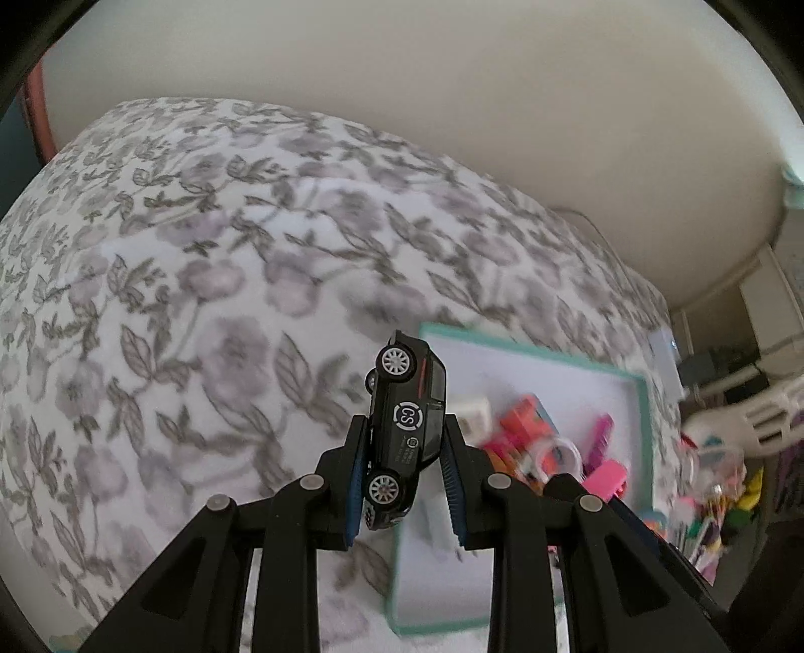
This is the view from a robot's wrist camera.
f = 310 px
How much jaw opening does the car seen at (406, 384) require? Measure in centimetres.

2.5 cm

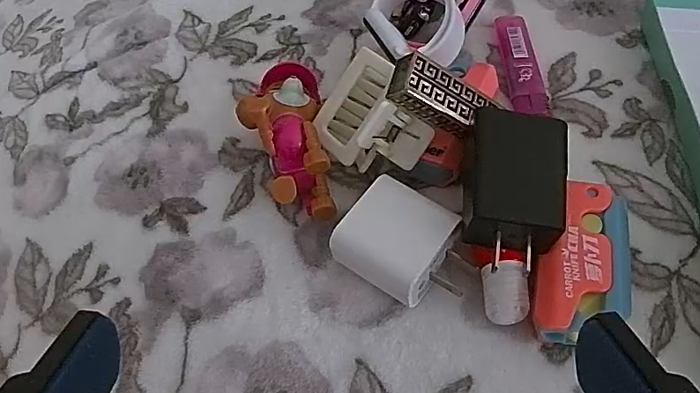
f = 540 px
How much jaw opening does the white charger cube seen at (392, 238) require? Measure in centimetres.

4.4 cm

